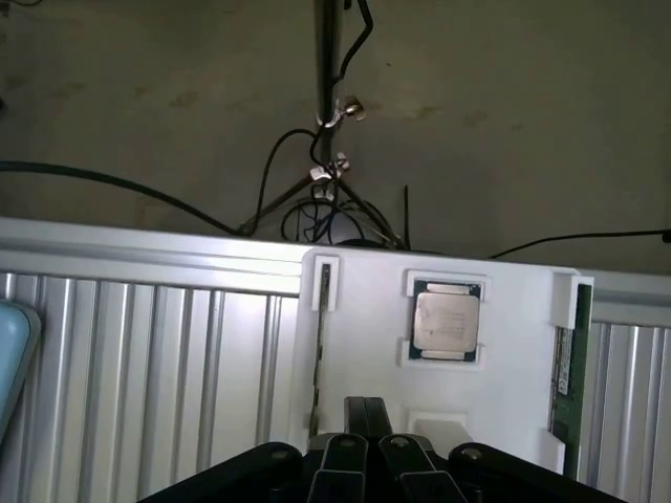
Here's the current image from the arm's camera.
From the point at 361,319, how far is the white holder tray at 503,366?

10.5 cm

What is the distance between the camera and the CPU chip at 449,320?

27.2 cm

So how far away from us is the ram at 566,379 in this picture?

27.3 cm

How much more remote from the camera is the point at 613,220 than the thin slit at 320,346?

91.2 cm

I want to know how far the white holder tray at 503,366 is from the camera.

28.6 cm

